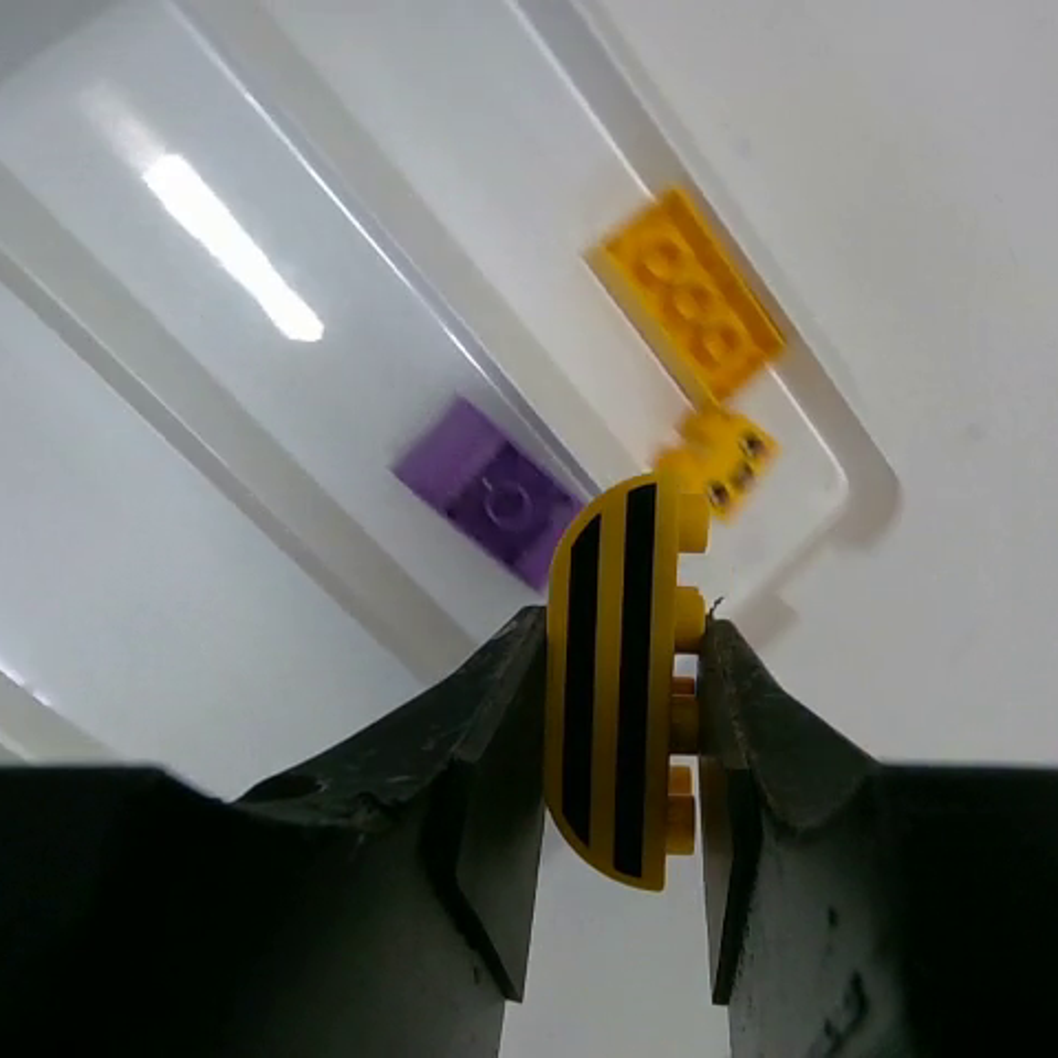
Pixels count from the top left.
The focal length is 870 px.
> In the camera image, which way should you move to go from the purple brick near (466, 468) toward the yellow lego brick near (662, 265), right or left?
right
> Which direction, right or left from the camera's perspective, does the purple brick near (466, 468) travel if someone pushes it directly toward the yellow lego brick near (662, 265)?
right
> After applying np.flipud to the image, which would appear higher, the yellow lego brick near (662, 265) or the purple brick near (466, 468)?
the purple brick
